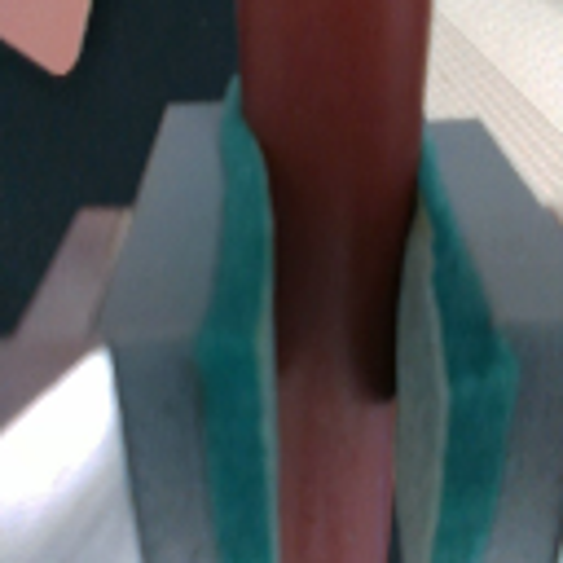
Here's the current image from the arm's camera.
Camera-to-surface at [164, 85] range? (in mm) Answer in a sentence.
Answer: The surface at [164, 85] lies at roughly 328 mm from the camera.
Distance from the surface at [138, 76] to the surface at [63, 19]? (in mm) Answer in a sentence.
Answer: The distance of the surface at [63, 19] from the surface at [138, 76] is about 46 mm.
Need depth of the surface at [28, 252] from the camera. (in mm) Answer in a sentence.
Answer: The surface at [28, 252] lies at roughly 370 mm from the camera.
Give the depth of the surface at [59, 46] relative to the camera. (in mm) Answer in a sentence.
Answer: The distance between the lens and the surface at [59, 46] is 314 mm.
So how far away from us is the surface at [204, 54] in this picture? (in mm) Answer in a sentence.
Answer: From where the picture was taken, the surface at [204, 54] is about 321 mm away.
At what distance from the camera does the surface at [63, 19] appear? (in mm) Answer in a sentence.
Answer: The scene depth at the surface at [63, 19] is 309 mm.
How far into the scene is the surface at [556, 151], counting from the camera? (in mm) Answer in a sentence.
Answer: The camera is separated from the surface at [556, 151] by 339 mm.
